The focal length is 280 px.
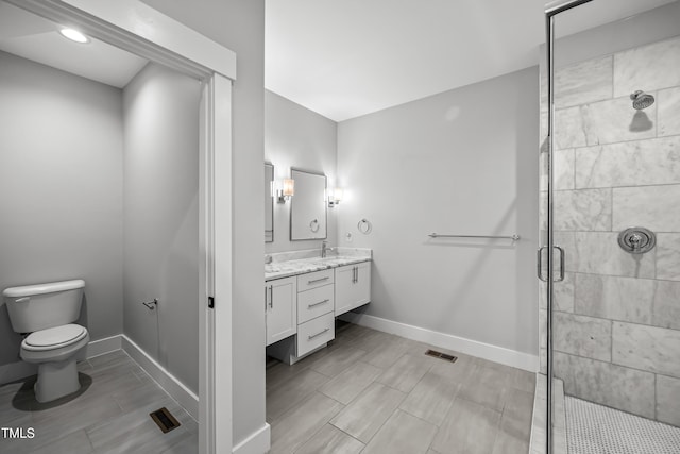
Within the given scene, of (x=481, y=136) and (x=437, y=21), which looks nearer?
(x=437, y=21)

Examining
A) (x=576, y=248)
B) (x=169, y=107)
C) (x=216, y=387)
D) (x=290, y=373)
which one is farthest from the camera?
(x=290, y=373)

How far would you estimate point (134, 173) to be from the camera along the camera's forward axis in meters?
2.46

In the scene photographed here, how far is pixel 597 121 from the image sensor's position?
5.13 feet

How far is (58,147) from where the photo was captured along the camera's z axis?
233 centimetres

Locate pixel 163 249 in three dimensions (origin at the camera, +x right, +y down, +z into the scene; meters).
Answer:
(-1.29, 0.16, 2.07)

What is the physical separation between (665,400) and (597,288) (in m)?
0.59

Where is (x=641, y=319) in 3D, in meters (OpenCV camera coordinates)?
(1.58, 0.48, 1.49)

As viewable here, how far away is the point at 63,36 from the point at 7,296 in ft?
6.07

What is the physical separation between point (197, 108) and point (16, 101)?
1654 millimetres

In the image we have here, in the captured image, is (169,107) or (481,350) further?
(481,350)

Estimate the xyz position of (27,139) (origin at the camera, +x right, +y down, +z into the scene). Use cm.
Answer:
(-240, -67, 218)

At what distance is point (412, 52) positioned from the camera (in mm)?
2178

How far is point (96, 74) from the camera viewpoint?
7.93 ft

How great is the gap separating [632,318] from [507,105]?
5.98 feet

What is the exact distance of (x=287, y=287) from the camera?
232 centimetres

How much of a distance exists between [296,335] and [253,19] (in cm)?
222

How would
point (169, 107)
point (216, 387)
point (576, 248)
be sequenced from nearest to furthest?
point (216, 387), point (576, 248), point (169, 107)

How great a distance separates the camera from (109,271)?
8.55 ft

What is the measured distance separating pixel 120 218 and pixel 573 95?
3637 millimetres

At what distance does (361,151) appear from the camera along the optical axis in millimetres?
3402

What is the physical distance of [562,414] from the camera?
171 centimetres

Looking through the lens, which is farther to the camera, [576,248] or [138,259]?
[138,259]
